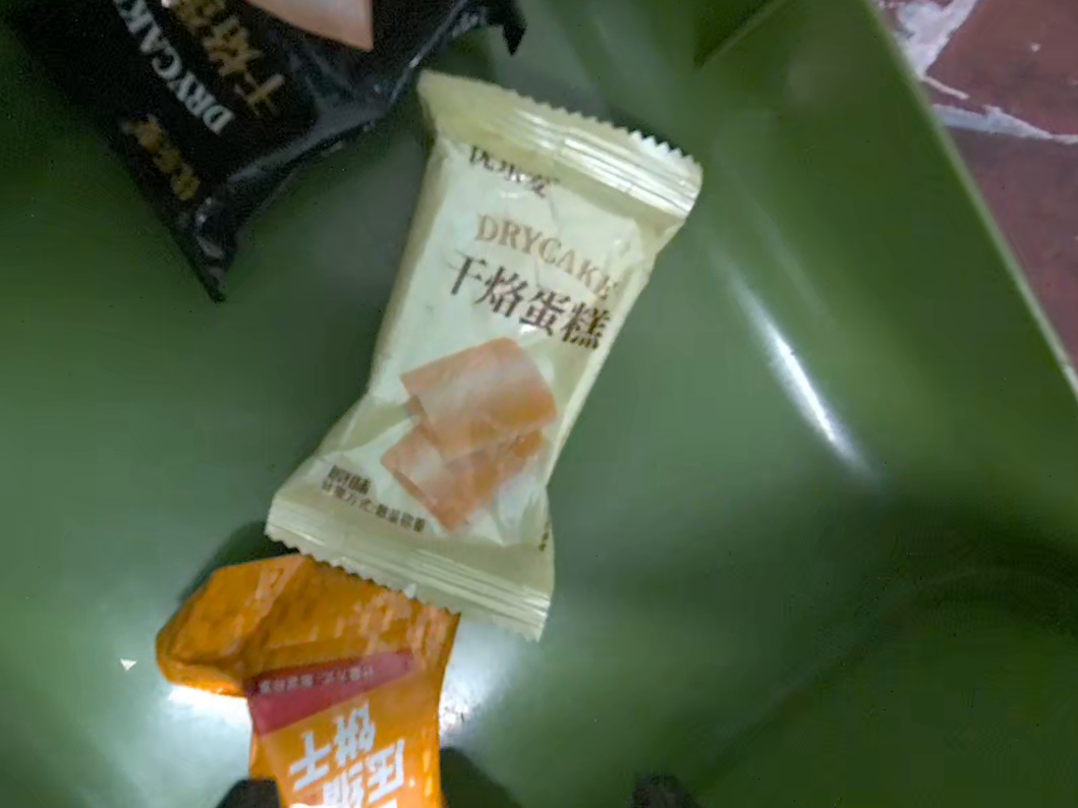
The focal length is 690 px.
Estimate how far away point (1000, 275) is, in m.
0.096
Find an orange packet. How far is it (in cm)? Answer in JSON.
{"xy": [288, 635], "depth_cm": 12.2}
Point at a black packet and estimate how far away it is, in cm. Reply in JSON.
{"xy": [221, 97], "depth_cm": 11.1}
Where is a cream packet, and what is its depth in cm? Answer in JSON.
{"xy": [553, 207], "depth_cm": 11.9}
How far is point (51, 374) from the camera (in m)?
0.130
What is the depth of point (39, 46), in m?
0.113
